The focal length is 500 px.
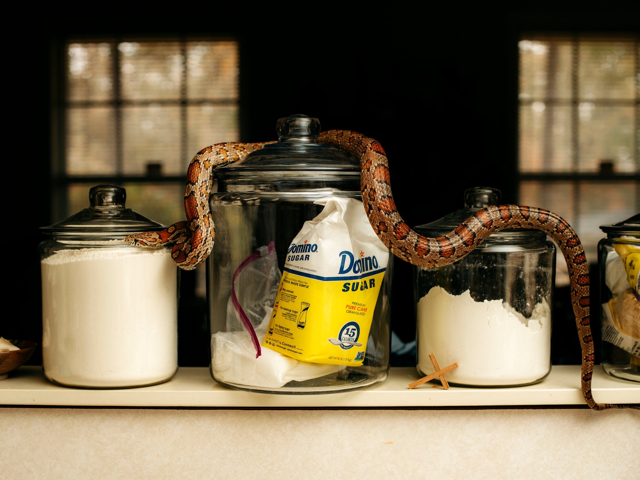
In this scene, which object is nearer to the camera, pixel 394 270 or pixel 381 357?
pixel 381 357

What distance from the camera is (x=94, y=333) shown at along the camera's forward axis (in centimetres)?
71

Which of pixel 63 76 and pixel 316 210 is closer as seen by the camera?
pixel 316 210

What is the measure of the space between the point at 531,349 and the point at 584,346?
0.27 feet

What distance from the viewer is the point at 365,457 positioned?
0.74 meters

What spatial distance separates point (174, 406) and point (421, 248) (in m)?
0.42

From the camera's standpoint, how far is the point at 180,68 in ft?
3.41

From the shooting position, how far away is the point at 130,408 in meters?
0.74

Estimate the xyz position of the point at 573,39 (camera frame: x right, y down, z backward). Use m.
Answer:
(0.51, -0.40, -1.01)

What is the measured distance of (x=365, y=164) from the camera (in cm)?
73

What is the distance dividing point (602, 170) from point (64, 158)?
1.11m

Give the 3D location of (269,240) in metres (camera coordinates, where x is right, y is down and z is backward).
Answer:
(-0.08, 0.00, -0.78)

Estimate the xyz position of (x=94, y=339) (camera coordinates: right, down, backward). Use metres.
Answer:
(-0.32, 0.14, -0.71)

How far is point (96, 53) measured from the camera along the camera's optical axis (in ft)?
3.42

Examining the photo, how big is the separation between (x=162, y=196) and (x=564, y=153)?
829 millimetres

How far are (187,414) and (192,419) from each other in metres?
0.01

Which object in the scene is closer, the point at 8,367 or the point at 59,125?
the point at 8,367

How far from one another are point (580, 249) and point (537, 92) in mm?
414

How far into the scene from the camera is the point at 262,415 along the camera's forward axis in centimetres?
74

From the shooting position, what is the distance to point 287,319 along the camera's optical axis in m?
0.68

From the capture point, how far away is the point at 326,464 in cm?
74
